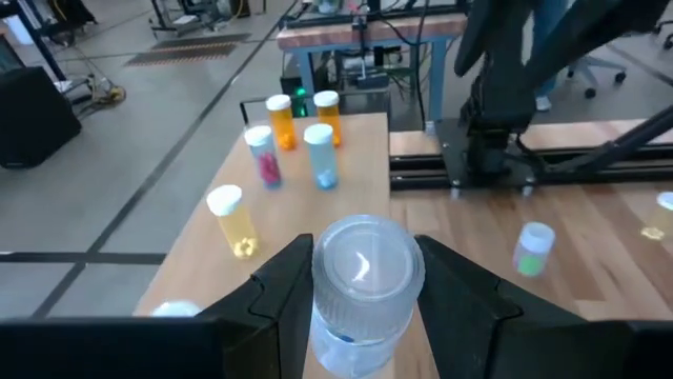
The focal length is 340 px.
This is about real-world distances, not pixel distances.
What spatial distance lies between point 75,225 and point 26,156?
3.060 feet

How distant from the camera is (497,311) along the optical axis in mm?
62

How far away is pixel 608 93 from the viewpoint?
7.363ft

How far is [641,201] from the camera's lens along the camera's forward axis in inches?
18.49

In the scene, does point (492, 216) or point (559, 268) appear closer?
point (559, 268)

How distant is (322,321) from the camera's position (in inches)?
3.84

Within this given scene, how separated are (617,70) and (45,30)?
5224 mm

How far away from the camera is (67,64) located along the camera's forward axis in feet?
12.039

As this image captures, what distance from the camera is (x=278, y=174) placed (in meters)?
0.351

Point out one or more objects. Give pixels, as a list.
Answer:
- clear bottle [363, 283]

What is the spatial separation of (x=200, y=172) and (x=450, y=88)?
5.808ft

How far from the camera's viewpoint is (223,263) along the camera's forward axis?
0.281 metres

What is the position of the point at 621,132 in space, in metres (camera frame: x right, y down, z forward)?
(0.501, -0.106, 0.596)

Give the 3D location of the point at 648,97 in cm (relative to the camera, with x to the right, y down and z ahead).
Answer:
(197.6, -60.5, 215.2)

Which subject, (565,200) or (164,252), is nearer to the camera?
(565,200)

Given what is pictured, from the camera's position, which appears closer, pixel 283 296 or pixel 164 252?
pixel 283 296

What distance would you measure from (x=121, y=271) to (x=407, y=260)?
1856 millimetres

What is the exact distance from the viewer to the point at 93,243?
174.8 cm
